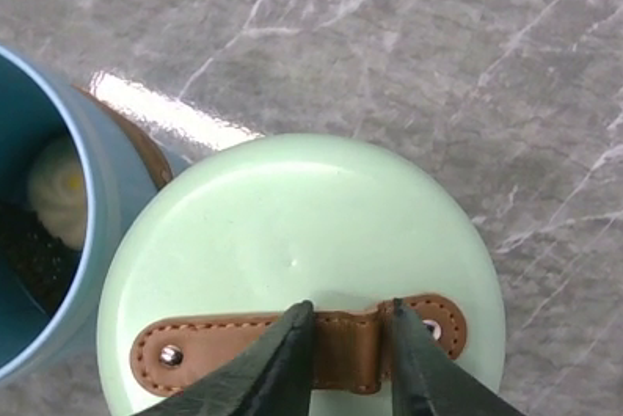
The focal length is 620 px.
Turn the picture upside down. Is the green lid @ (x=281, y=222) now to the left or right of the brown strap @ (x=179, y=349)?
left
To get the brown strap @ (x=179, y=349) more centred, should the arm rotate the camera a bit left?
yes
